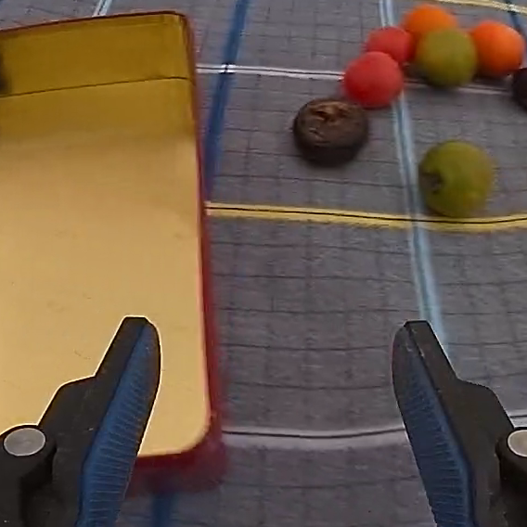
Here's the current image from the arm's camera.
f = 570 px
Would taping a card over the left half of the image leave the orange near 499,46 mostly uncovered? Yes.
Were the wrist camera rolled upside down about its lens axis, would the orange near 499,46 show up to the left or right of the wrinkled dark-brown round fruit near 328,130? Left.
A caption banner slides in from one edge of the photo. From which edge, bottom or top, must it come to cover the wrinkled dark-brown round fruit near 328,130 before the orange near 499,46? Bottom.
